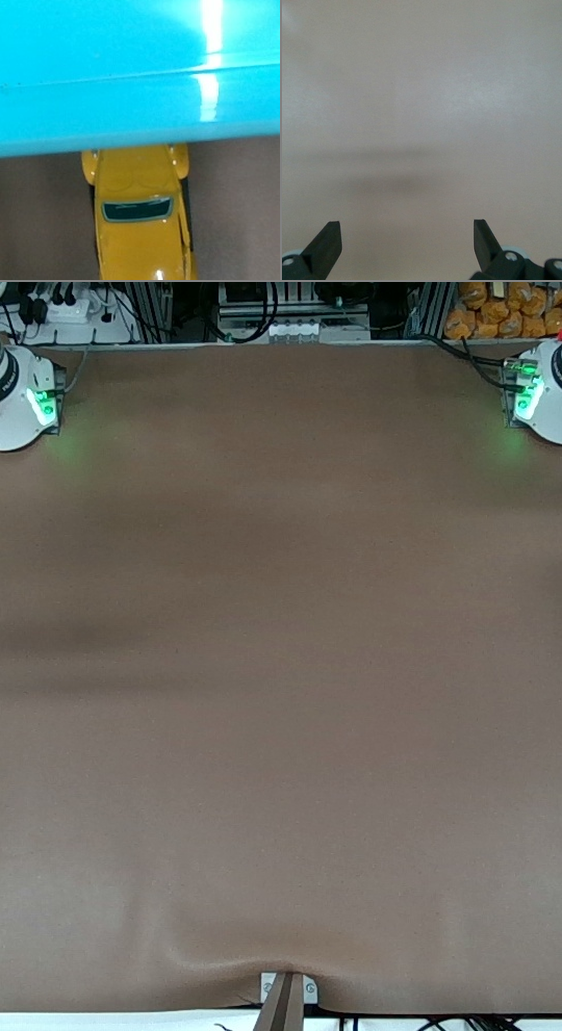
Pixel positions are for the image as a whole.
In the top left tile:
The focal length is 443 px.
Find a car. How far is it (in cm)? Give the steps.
Location: (142, 252)
Edge pixels: (96, 242), (190, 235)
Size in pixels = sqrt((190 - 96)**2 + (242 - 235)**2) = 94 px
Actual size ~ 4.2 cm
Distance from the camera = focal length * actual size / size in pixels = 443 * 4.2 / 94 = 19.8 cm
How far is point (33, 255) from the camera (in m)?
0.231
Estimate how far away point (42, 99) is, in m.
0.176
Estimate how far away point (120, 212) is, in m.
0.192
